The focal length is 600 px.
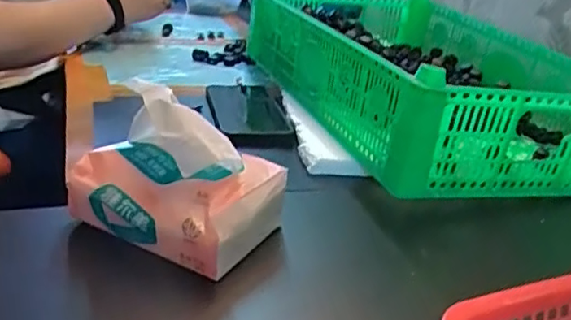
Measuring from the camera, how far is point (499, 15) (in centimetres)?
88.8

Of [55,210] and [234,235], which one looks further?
[55,210]

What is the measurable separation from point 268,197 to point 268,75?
440 mm

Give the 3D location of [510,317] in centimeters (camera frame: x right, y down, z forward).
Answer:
(11.0, 7.8, 29.7)

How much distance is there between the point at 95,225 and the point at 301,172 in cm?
20.3

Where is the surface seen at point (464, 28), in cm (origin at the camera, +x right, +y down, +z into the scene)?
(25.9, -19.1, 87.3)

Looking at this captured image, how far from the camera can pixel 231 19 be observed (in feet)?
4.174

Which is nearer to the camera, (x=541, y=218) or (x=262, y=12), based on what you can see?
(x=541, y=218)

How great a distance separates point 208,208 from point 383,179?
0.189 metres

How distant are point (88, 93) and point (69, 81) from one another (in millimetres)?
32

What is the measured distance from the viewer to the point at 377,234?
493 mm

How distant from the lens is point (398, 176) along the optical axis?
514 mm

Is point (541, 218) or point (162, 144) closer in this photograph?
point (162, 144)

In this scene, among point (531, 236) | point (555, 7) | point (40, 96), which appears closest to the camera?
point (531, 236)

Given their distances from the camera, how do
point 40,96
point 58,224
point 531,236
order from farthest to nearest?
point 40,96 > point 531,236 > point 58,224

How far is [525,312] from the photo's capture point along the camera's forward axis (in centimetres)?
30.1

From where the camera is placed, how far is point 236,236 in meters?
0.418

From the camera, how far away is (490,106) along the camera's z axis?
20.14 inches

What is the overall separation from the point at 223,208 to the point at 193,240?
0.029 metres

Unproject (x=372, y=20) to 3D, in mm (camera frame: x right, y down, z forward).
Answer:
(138, -220, 952)

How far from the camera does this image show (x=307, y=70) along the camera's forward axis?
27.82 inches

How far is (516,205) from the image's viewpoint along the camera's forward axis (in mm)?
562

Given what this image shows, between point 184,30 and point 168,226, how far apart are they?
0.697 metres
